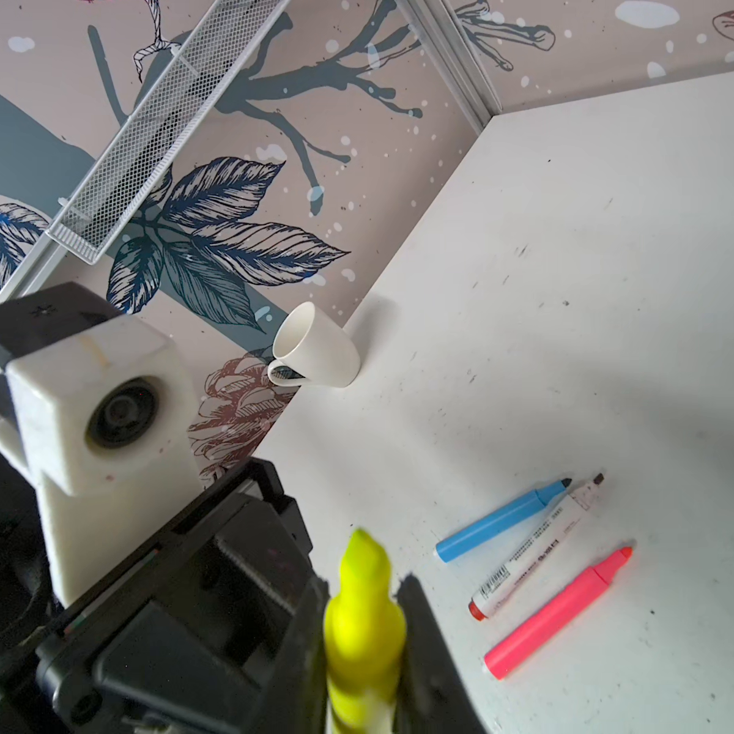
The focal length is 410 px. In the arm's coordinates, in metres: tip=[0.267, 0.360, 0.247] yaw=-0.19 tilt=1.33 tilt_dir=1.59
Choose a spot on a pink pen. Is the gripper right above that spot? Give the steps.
Pink pen: at (522, 643)
Where the gripper would land: (641, 722)
Error right in the image ≈ -0.052 m
Error up in the image ≈ 0.040 m
Image right, in the arm's axes = (cos(yaw), sin(yaw)) = (cos(-0.19), sin(-0.19)) = (0.982, -0.189)
Image up, in the arm's axes = (-sin(yaw), cos(yaw)) = (0.189, 0.982)
Move = error right × image right + error up × image up = -0.052 × (0.982, -0.189) + 0.040 × (0.189, 0.982) = (-0.044, 0.049) m
Target = tip + move = (0.267, 0.360) + (-0.044, 0.049) = (0.223, 0.409) m
Length of the move = √((-0.044)² + 0.049²) = 0.066 m
Lined up (within 0.02 m)? 0.066 ≥ 0.02, so no
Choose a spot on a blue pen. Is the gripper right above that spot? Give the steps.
Blue pen: at (534, 500)
Where the gripper would land: (641, 722)
Error right in the image ≈ -0.017 m
Error up in the image ≈ 0.121 m
Image right, in the arm's axes = (cos(yaw), sin(yaw)) = (cos(-0.19), sin(-0.19)) = (0.982, -0.189)
Image up, in the arm's axes = (-sin(yaw), cos(yaw)) = (0.189, 0.982)
Move = error right × image right + error up × image up = -0.017 × (0.982, -0.189) + 0.121 × (0.189, 0.982) = (0.006, 0.122) m
Target = tip + move = (0.267, 0.360) + (0.006, 0.122) = (0.273, 0.482) m
Length of the move = √(0.006² + 0.122²) = 0.122 m
Lined up (within 0.02 m)? 0.122 ≥ 0.02, so no
